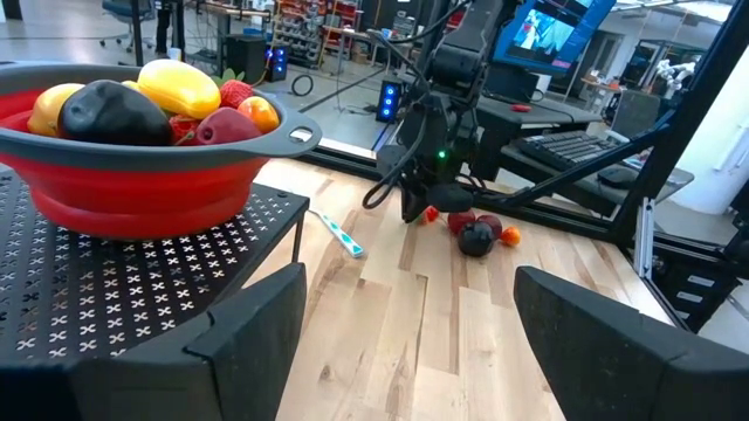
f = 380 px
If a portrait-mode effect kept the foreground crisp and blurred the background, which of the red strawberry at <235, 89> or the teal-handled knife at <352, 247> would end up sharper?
the red strawberry
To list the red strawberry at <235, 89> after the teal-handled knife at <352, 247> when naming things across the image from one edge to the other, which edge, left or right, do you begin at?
right
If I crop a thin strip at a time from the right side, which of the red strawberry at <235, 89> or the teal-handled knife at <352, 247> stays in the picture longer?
the red strawberry
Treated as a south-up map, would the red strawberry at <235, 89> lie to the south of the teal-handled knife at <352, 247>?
yes
